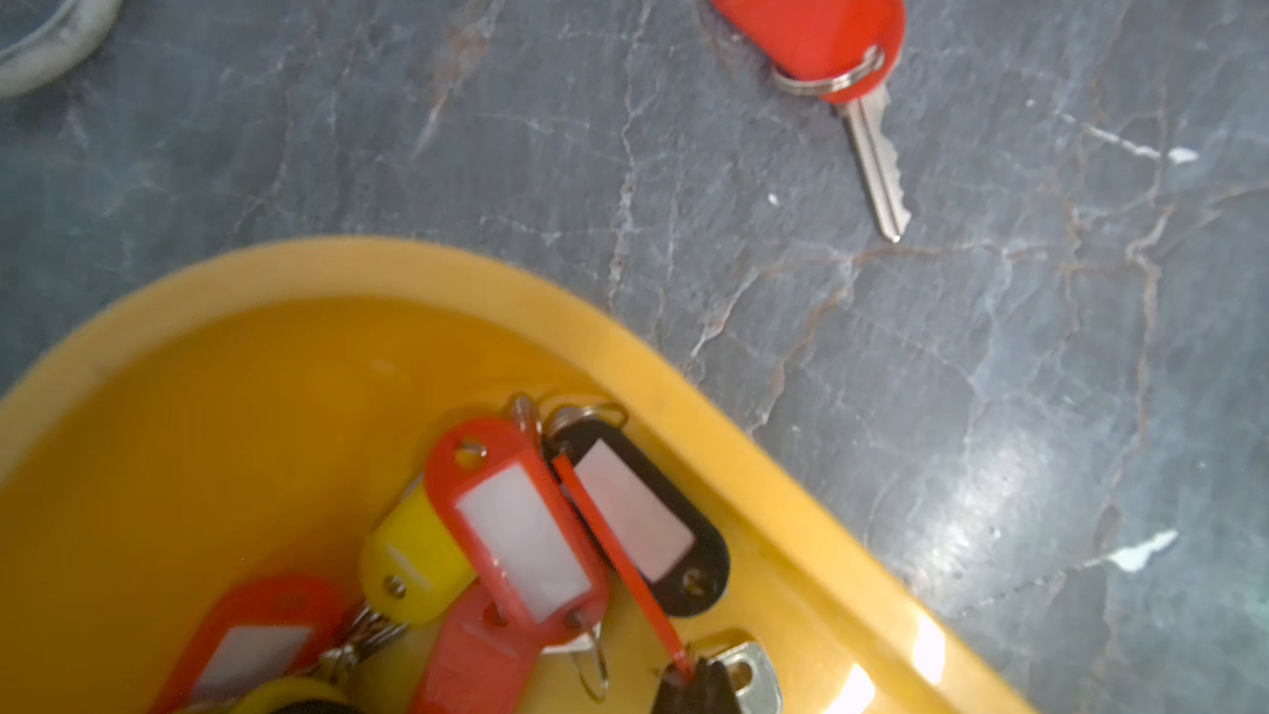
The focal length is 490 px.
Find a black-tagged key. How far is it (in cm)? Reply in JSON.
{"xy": [671, 539], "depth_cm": 10.4}
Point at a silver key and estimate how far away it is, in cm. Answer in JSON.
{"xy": [861, 113], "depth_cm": 11.1}
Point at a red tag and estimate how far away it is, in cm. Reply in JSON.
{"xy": [270, 625], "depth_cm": 9.8}
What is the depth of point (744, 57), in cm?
11.2
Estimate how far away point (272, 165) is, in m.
0.114
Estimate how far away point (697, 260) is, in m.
0.113
